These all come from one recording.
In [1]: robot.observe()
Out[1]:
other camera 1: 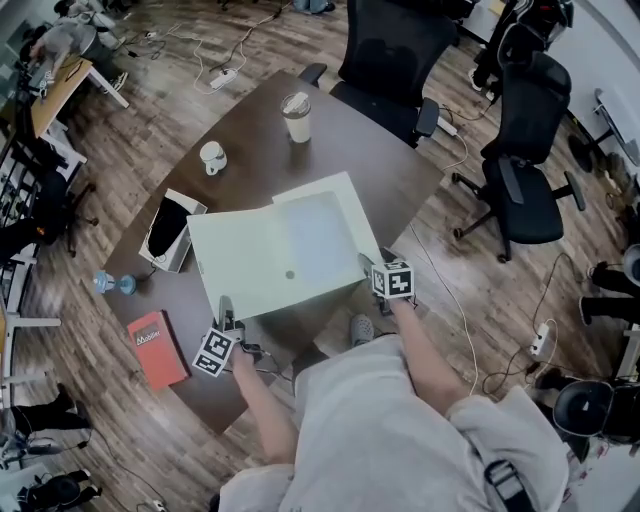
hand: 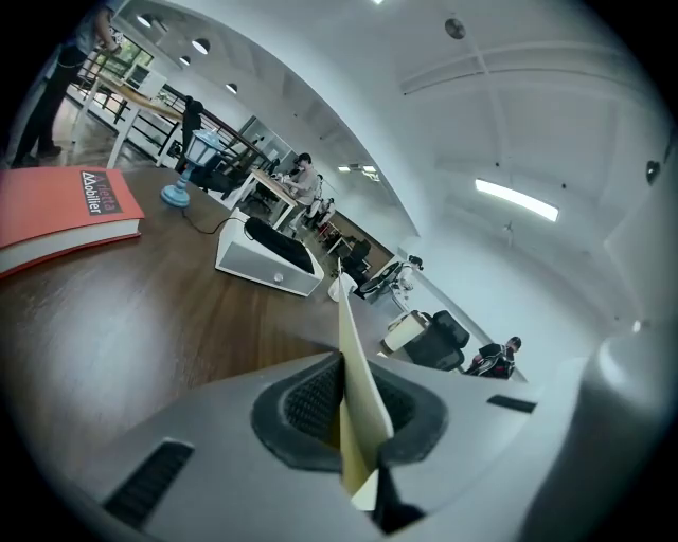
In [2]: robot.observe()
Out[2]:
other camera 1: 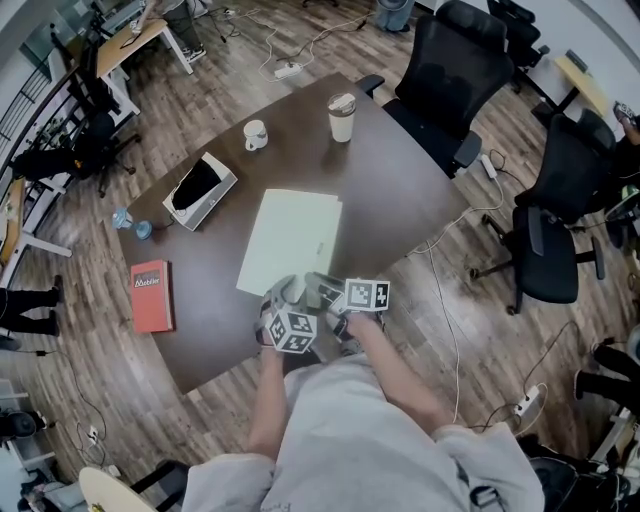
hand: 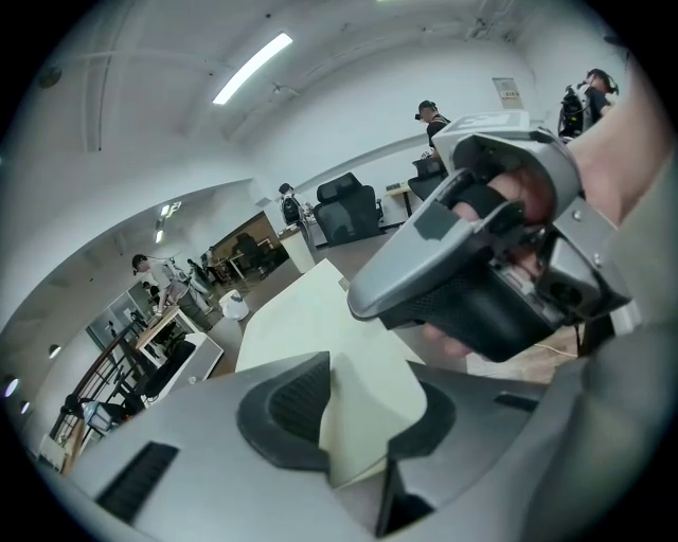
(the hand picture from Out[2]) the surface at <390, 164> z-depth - 2.3 metres
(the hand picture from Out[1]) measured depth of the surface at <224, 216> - 0.4 metres
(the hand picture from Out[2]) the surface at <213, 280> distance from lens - 4.5 metres
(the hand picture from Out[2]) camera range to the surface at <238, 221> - 3.6 metres
